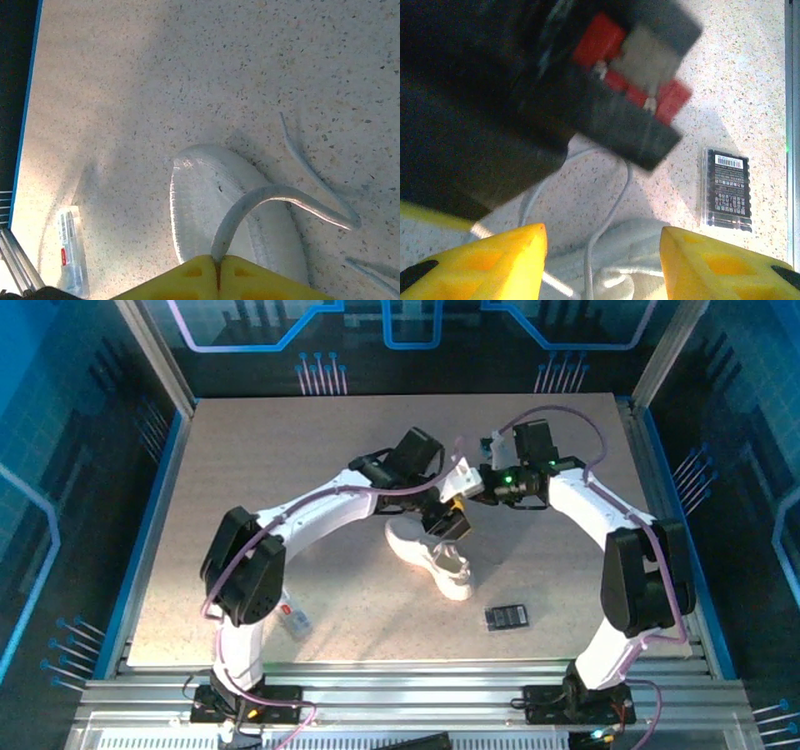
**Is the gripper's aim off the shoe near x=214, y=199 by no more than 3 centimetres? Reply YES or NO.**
NO.

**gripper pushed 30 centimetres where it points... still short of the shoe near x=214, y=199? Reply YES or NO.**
NO.

